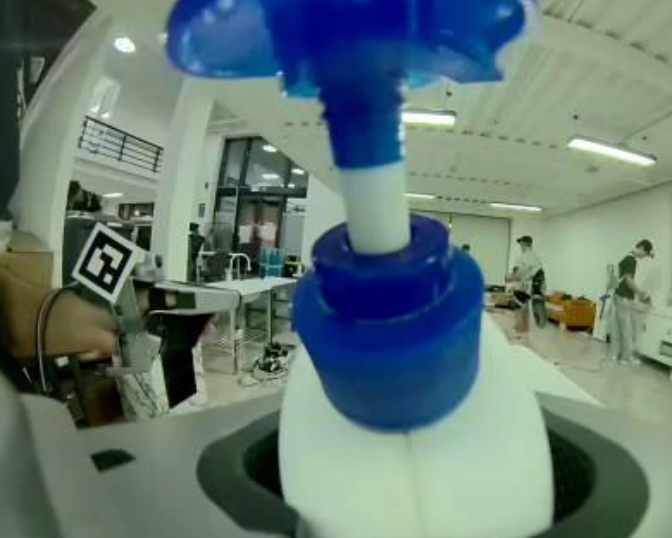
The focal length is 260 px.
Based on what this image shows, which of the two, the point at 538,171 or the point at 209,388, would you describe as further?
the point at 538,171

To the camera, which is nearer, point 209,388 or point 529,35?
point 529,35

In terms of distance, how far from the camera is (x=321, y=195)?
7.212 m

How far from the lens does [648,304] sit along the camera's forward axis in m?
1.745

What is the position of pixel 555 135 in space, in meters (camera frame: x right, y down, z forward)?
(2.445, -1.616, 2.092)

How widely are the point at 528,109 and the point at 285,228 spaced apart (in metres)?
7.061

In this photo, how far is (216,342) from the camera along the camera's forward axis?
3.067 m

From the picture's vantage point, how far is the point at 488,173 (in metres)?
3.748

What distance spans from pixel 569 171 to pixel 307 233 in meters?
6.359

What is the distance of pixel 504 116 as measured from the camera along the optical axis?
6.953ft

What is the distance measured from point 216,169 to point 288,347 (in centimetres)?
795.0

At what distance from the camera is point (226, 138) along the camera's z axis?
8.752m

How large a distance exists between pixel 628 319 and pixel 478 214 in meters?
4.487

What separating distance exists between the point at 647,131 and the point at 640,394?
9.228ft

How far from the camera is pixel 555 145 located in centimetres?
230.2

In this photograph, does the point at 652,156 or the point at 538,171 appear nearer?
the point at 652,156

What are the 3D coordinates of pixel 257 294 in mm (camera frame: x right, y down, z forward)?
(-851, 267, 2909)

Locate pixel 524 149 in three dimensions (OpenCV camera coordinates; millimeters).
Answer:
(2321, -1586, 2546)

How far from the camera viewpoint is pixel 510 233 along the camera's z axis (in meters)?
5.492

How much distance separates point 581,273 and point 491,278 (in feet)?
7.636

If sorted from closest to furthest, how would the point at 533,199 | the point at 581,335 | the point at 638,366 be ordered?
the point at 638,366 < the point at 581,335 < the point at 533,199

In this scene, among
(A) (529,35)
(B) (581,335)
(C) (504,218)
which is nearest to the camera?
(A) (529,35)

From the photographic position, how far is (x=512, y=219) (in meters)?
5.427
